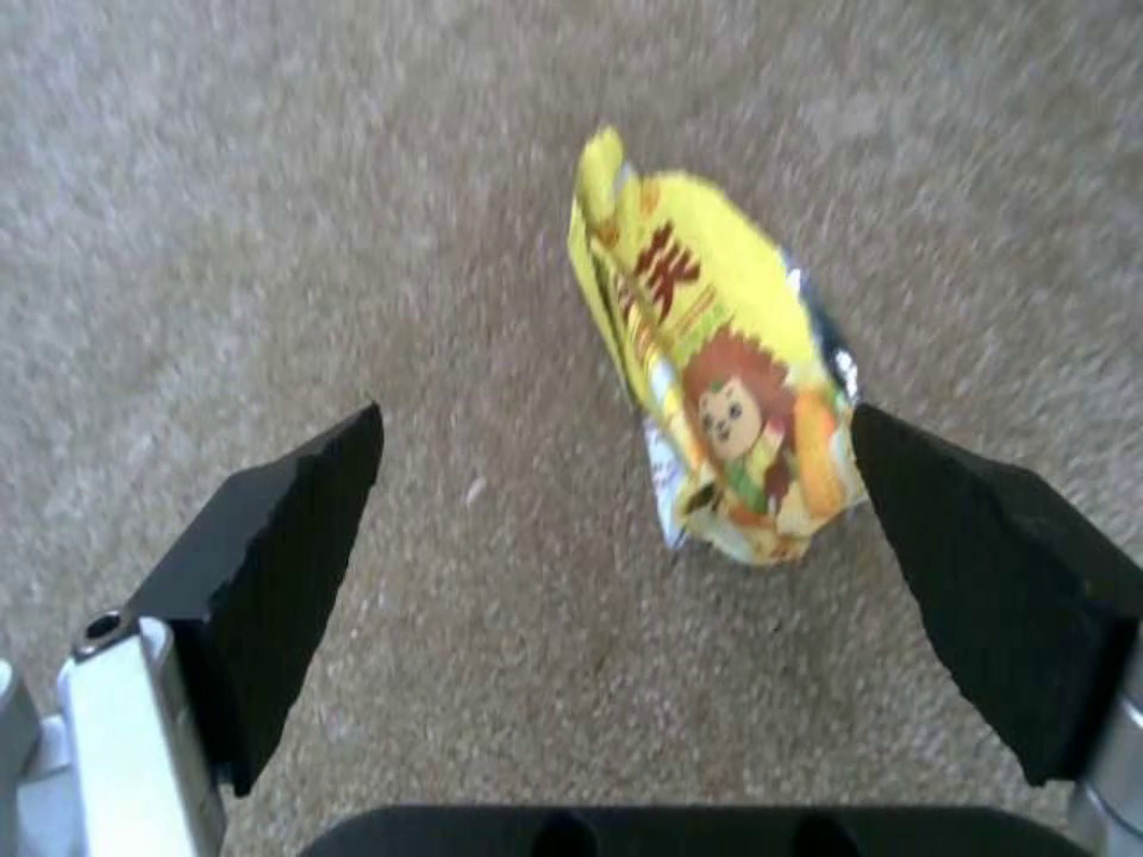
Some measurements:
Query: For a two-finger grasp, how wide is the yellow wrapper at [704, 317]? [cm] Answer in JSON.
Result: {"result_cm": 5.6}
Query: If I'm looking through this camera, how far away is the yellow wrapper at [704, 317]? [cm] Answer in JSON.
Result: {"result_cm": 16.5}
